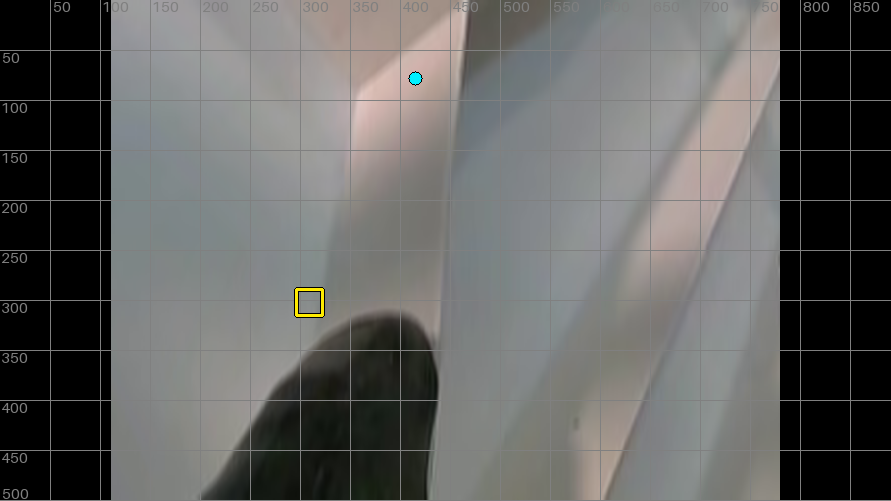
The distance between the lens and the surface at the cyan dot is 0.144 m.
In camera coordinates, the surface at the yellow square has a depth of 0.130 m.
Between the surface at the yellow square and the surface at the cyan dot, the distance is 0.044 m.
